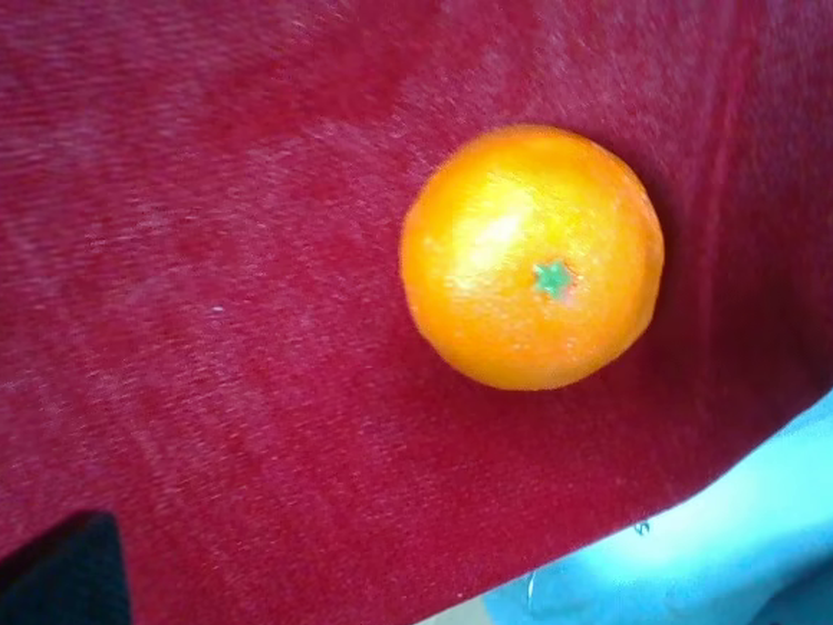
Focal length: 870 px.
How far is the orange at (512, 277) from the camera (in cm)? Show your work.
True span ~ 7.0 cm
Opposite edges: (438, 352), (625, 165)
Apparent span = sqrt((625 - 438)**2 + (352 - 165)**2) = 264 px
Distance = focal length * true span / apparent span = 870 * 7.0 / 264 = 23.1 cm
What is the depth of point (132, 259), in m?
0.257
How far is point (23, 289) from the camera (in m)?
0.255
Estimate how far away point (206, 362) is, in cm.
26.8
